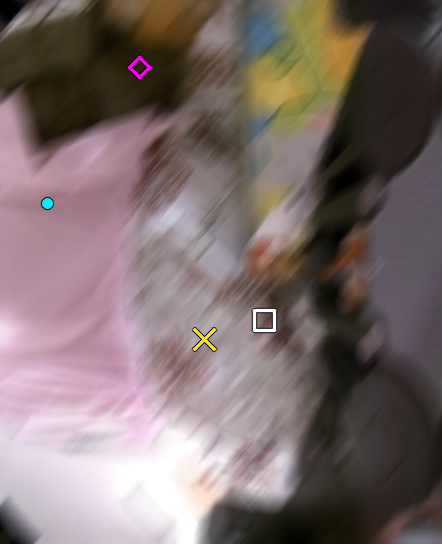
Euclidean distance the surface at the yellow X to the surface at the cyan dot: 25 inches
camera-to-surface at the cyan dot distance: 23 inches
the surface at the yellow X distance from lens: 17 inches
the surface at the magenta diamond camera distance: 13 inches
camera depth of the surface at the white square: 14 inches
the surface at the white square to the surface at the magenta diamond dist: 20 inches
